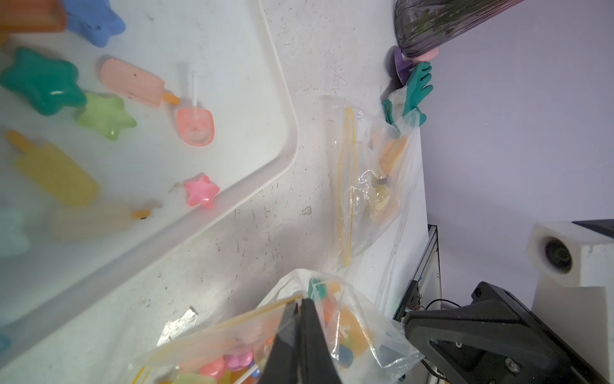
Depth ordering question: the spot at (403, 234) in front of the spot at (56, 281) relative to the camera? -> No
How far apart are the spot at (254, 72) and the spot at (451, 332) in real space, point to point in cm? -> Approximately 23.3 cm.
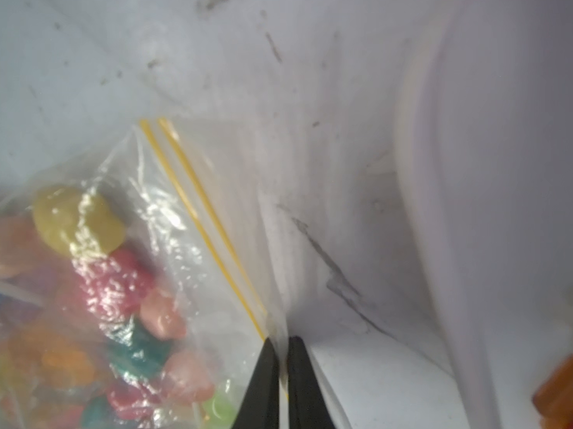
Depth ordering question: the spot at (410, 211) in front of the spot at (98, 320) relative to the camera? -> Yes
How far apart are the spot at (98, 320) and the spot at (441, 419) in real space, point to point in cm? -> Approximately 13.8 cm.
